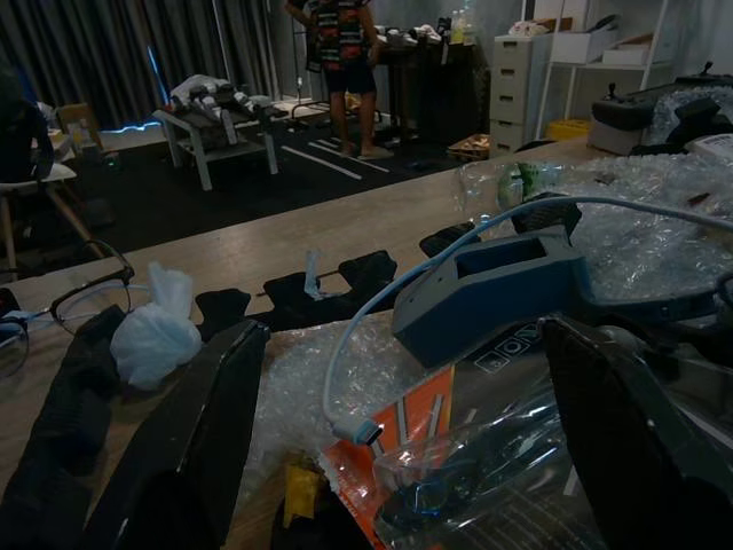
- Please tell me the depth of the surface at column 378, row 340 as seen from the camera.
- It's roughly 27.1 centimeters from the lens.
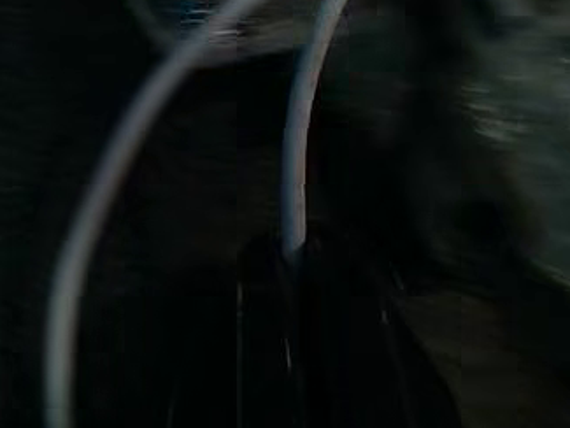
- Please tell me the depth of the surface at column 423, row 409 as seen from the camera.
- It's roughly 7.1 centimeters from the lens.
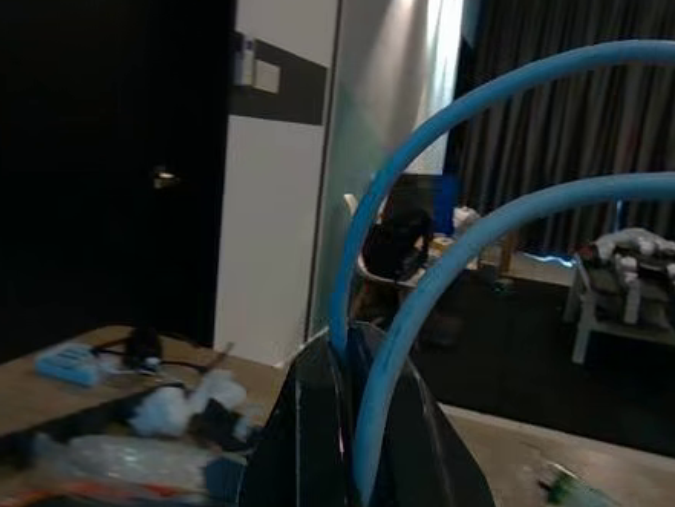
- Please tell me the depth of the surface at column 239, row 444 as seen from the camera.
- It's roughly 49.8 centimeters from the lens.
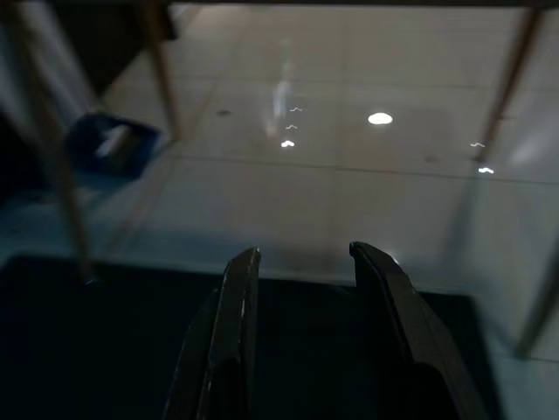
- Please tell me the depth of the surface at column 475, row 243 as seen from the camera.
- It's roughly 91.0 centimeters from the lens.
